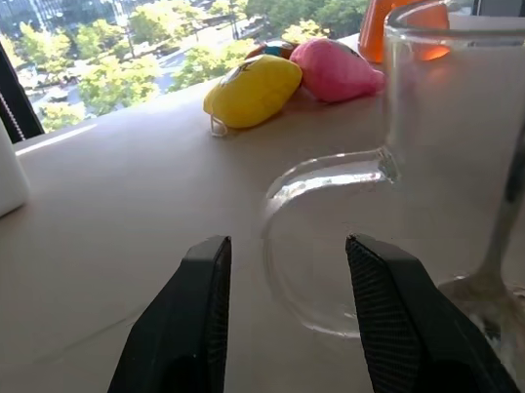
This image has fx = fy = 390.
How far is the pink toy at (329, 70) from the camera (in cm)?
38.0
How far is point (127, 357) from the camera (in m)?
0.066
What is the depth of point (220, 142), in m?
0.353
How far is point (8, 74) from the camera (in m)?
0.595
